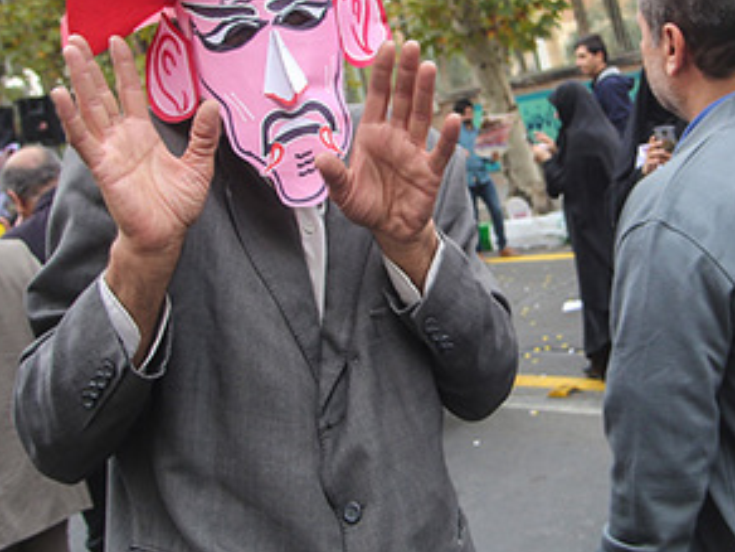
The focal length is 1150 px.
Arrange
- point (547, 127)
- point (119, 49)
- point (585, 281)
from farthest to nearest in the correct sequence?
point (547, 127)
point (585, 281)
point (119, 49)

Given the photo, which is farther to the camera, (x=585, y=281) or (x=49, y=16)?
(x=49, y=16)

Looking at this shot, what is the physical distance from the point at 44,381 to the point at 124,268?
21cm

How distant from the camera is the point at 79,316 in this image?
1.74 m

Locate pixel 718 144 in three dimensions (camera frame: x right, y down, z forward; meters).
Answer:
(0.61, -0.23, 1.92)

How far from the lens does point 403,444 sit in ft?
6.19

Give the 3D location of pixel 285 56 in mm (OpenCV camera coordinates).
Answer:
(-126, -351, 1852)

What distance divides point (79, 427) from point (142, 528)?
0.76 ft

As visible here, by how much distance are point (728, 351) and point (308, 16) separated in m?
0.89

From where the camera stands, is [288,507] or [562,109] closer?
[288,507]

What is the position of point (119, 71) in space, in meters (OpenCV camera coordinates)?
(-0.34, -0.28, 1.63)

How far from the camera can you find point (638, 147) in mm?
5427

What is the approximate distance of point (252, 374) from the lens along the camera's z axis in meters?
1.80

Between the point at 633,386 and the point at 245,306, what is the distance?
0.65 meters

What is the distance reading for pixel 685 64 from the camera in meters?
2.05

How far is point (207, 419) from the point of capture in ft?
5.94

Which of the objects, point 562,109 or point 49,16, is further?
point 49,16

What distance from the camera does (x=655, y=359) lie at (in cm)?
185

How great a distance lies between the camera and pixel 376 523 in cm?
182

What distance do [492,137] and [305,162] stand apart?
569 inches

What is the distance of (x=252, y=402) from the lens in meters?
1.80

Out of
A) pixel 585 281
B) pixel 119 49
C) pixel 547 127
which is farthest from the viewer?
pixel 547 127

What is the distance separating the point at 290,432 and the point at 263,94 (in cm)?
53
